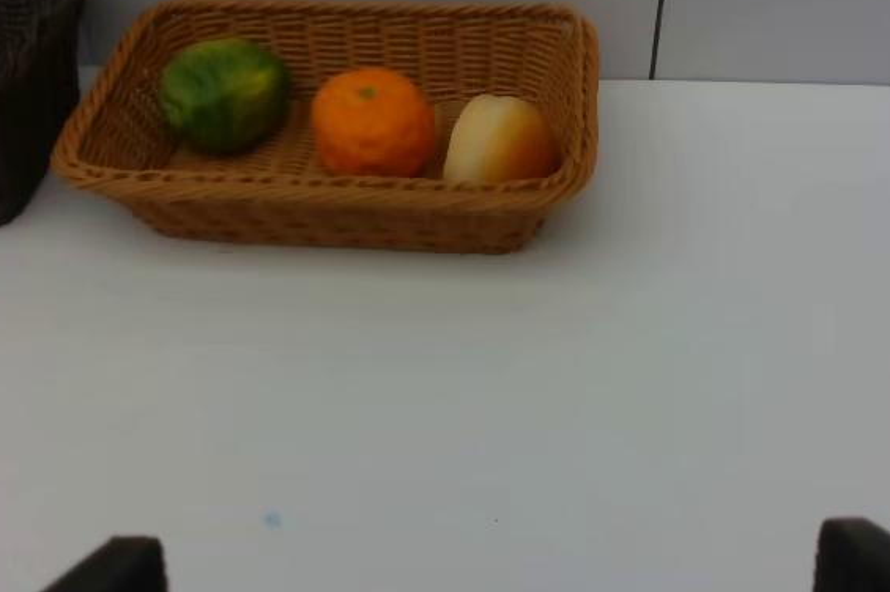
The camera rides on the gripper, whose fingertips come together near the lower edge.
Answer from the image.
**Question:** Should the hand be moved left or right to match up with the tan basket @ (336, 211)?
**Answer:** Going by the photo, left.

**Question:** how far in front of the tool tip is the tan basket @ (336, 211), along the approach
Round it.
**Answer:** About 0.40 meters along the axis.

